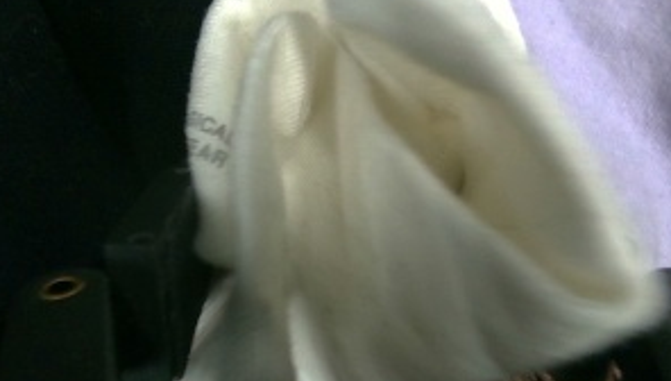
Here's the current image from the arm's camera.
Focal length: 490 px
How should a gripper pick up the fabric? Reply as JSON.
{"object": "white fabric", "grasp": "pinch a raised fold", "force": "gentle", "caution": "avoid snagging the dark items beside it"}
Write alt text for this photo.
A blurry close-up of bunched white fabric with partly hidden grey lettering, between a dark area and a pale purple surface.
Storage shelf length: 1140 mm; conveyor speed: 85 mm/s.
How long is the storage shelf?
The storage shelf is 1140 mm long.
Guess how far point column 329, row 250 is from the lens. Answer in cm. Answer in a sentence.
Point column 329, row 250 sits 8 cm from the camera.
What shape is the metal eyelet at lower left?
A round ring, seen as an oval
